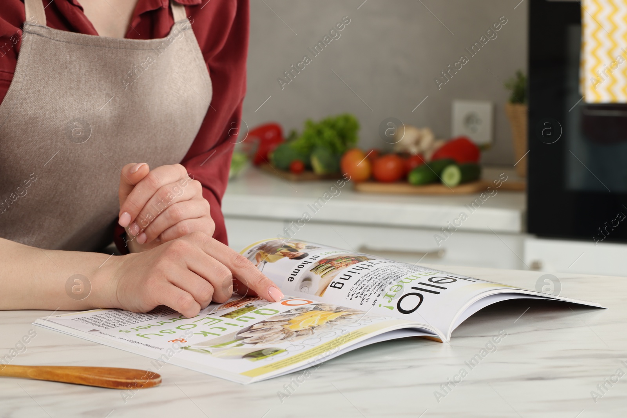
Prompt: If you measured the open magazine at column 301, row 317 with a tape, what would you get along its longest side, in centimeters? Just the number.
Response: 38.0

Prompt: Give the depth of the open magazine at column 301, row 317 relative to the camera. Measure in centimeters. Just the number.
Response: 66.1

